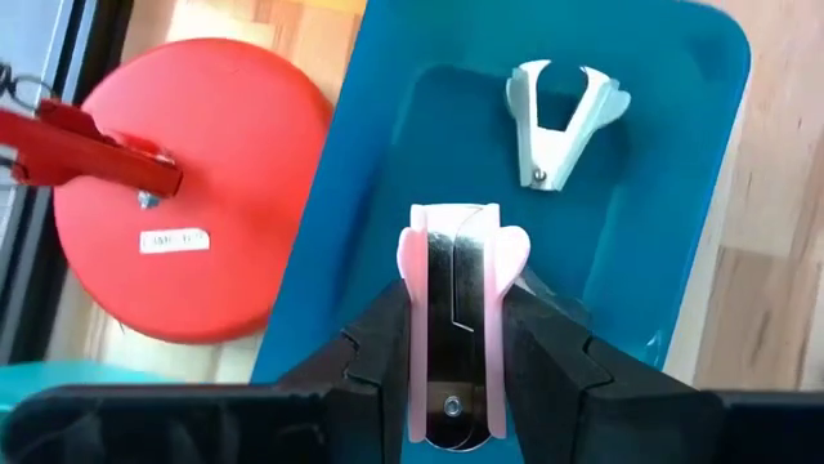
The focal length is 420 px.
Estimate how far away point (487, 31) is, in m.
0.173
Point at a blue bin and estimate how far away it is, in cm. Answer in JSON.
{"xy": [425, 121], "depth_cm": 20.5}
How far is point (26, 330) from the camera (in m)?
0.208
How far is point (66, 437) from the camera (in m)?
0.035
